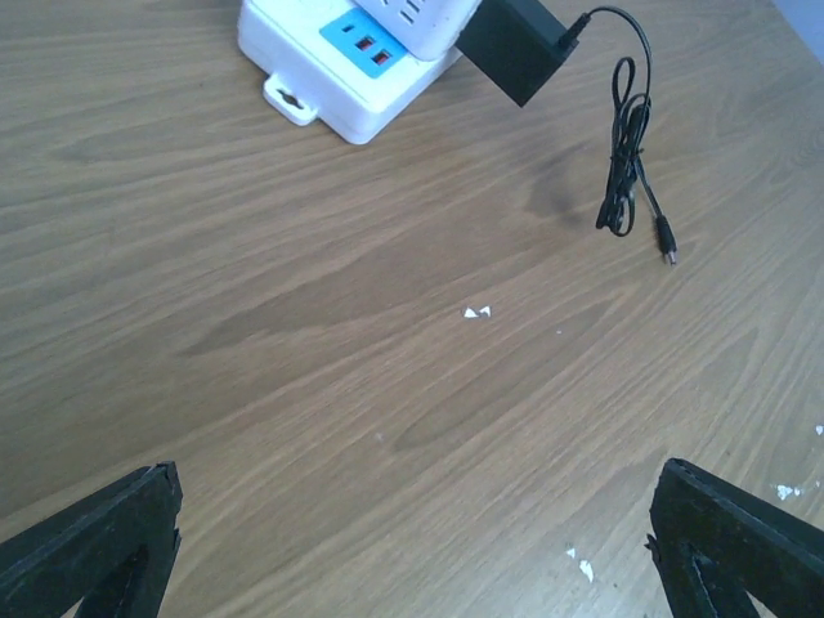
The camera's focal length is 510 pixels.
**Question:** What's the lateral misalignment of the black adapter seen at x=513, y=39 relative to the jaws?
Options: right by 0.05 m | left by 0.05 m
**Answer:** right by 0.05 m

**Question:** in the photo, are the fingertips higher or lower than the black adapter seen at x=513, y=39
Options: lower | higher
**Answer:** lower

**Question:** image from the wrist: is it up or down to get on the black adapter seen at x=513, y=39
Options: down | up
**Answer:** up

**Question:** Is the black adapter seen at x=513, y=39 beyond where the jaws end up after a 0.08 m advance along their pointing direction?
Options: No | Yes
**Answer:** Yes

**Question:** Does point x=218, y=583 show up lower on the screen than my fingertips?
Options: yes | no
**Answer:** yes

